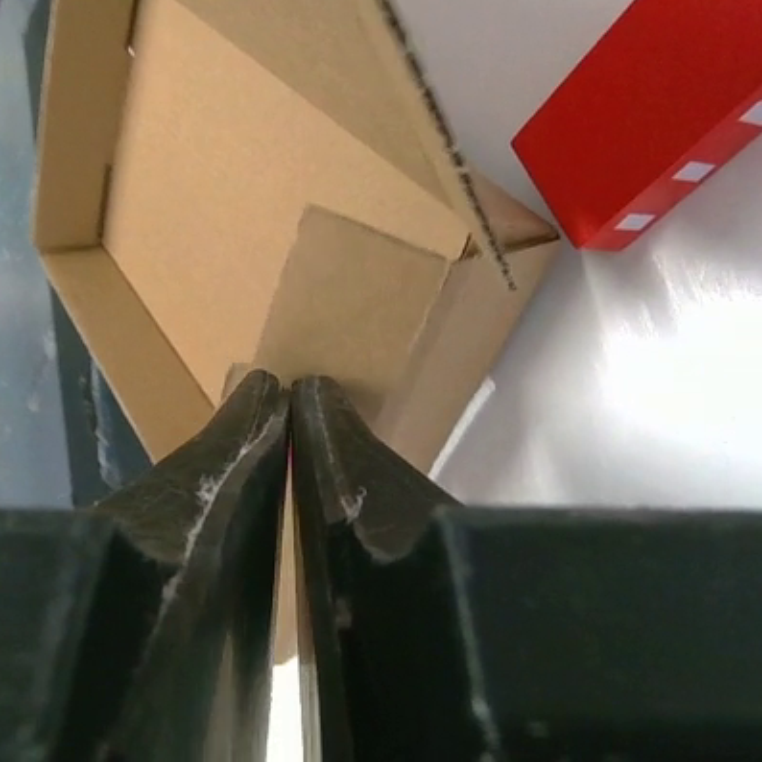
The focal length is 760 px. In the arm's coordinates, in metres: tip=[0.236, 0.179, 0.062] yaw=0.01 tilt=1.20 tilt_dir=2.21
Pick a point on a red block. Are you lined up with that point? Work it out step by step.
Red block: pixel (699, 64)
Where the gripper would land if lowered straight down: (472, 373)
Offset right in the picture ≈ 0.061 m
Offset up in the picture ≈ 0.056 m
Picture right, in the arm's axes = (cos(yaw), sin(yaw)) = (cos(0.01), sin(0.01)) = (1.000, 0.010)
Picture up, in the arm's axes = (-sin(yaw), cos(yaw)) = (-0.010, 1.000)
Move = offset right × picture right + offset up × picture up = 0.061 × (1.000, 0.010) + 0.056 × (-0.010, 1.000) = (0.060, 0.057) m
New position = tip + move = (0.236, 0.179) + (0.060, 0.057) = (0.296, 0.236) m
Distance to move = √(0.060² + 0.057²) = 0.083 m
Lined up (within 0.02 m)? 0.083 ≥ 0.02, so no
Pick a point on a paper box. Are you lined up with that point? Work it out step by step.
Paper box: pixel (189, 112)
Where the gripper would land if lowered straight down: (472, 373)
Offset right in the picture ≈ -0.120 m
Offset up in the picture ≈ 0.081 m
Picture right, in the arm's axes = (cos(yaw), sin(yaw)) = (cos(0.01), sin(0.01)) = (1.000, 0.010)
Picture up, in the arm's axes = (-sin(yaw), cos(yaw)) = (-0.010, 1.000)
Move = offset right × picture right + offset up × picture up = -0.120 × (1.000, 0.010) + 0.081 × (-0.010, 1.000) = (-0.121, 0.080) m
New position = tip + move = (0.236, 0.179) + (-0.121, 0.080) = (0.115, 0.259) m
Distance to move = √((-0.121)² + 0.080²) = 0.145 m
Lined up (within 0.02 m)? 0.145 ≥ 0.02, so no
